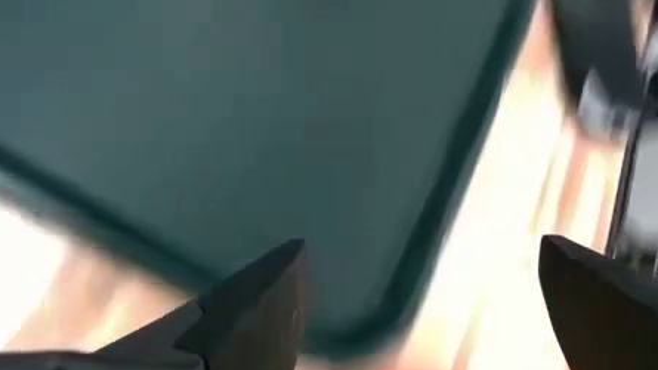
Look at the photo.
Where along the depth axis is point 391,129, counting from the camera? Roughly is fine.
I'd estimate 364 millimetres.

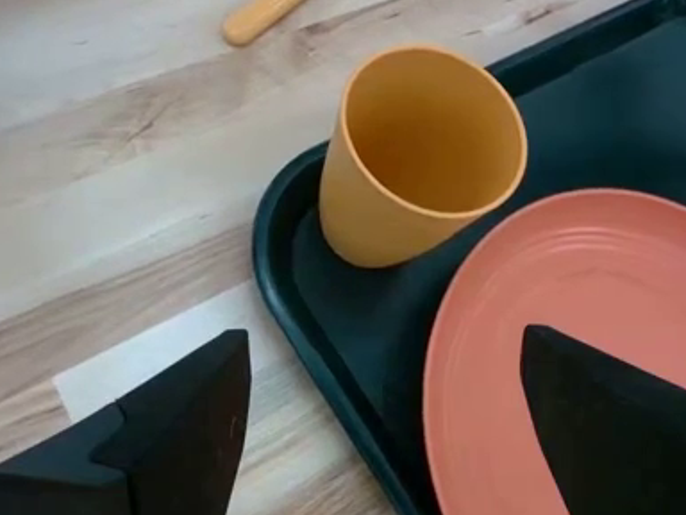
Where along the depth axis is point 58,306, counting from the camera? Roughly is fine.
I'd estimate 273 millimetres.

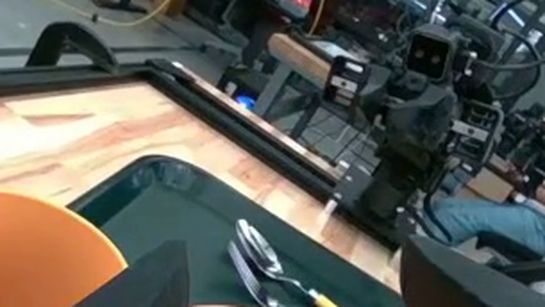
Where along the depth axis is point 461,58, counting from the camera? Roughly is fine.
I'd estimate 637 millimetres.

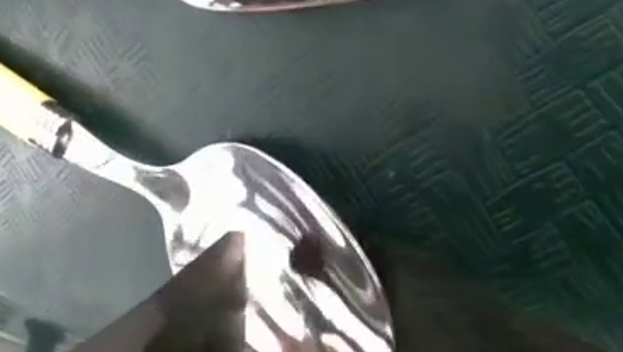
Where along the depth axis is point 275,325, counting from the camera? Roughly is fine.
I'd estimate 103 millimetres.

